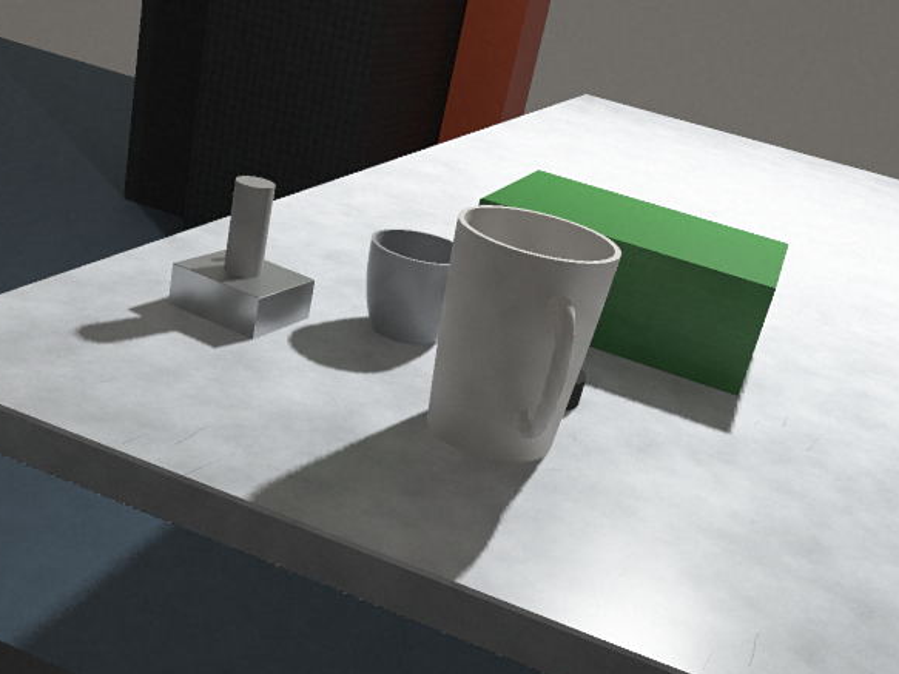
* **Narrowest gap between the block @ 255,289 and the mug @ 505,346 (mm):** 130
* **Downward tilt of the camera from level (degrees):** 21
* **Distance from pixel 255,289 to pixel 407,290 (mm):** 103
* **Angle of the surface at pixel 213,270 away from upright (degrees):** 88
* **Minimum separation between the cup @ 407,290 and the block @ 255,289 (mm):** 36
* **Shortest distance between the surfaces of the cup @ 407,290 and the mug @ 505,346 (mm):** 70
